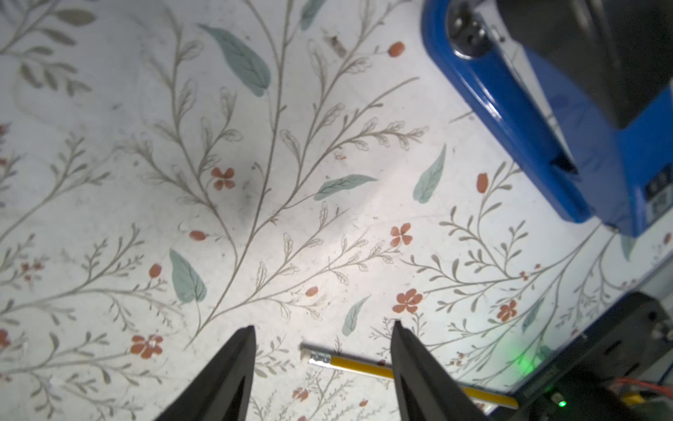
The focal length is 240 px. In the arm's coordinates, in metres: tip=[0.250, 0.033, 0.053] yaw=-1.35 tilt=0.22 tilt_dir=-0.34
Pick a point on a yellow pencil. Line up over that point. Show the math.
Yellow pencil: pixel (360, 366)
Where the gripper would land: (319, 273)
Error right in the picture ≈ 0.028 m
Error up in the picture ≈ -0.071 m
Picture right, in the arm's axes = (cos(yaw), sin(yaw)) = (cos(-1.35), sin(-1.35)) = (0.219, -0.976)
Picture up, in the arm's axes = (-sin(yaw), cos(yaw)) = (0.976, 0.219)
Move = error right · picture right + error up · picture up = 0.028 · (0.219, -0.976) + (-0.071) · (0.976, 0.219) = (-0.063, -0.043) m
New position = tip + move = (0.250, 0.033) + (-0.063, -0.043) = (0.187, -0.010) m
Distance to move = √((-0.063)² + (-0.043)²) = 0.076 m
Lined up already (within 0.02 m)? 0.076 ≥ 0.02, so no
